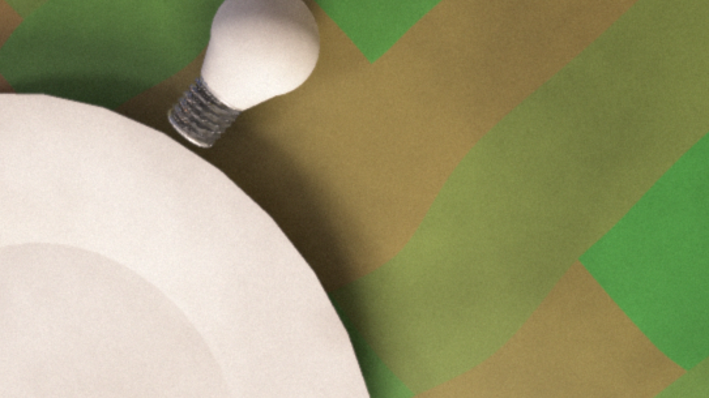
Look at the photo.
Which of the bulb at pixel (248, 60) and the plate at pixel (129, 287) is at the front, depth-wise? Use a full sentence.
Measured from the camera, the closer of the bulb at pixel (248, 60) and the plate at pixel (129, 287) is the bulb.

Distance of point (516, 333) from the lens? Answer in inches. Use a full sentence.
Measured from the camera, point (516, 333) is 7.0 inches away.

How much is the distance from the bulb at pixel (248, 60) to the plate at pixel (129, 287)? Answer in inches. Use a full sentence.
The actual distance between the bulb at pixel (248, 60) and the plate at pixel (129, 287) is close to 3.9 inches.

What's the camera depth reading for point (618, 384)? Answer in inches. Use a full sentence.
From where the picture was taken, point (618, 384) is about 6.8 inches away.

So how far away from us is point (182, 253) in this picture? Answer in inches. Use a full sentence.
From the viewpoint of this photo, point (182, 253) is 7.4 inches away.

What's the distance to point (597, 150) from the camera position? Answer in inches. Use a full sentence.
In camera coordinates, point (597, 150) has a depth of 6.4 inches.

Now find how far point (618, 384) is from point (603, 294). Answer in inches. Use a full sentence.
The 3D distance between point (603, 294) and point (618, 384) comes to 1.2 inches.

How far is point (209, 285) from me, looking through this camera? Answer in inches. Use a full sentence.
The depth at point (209, 285) is 7.4 inches.

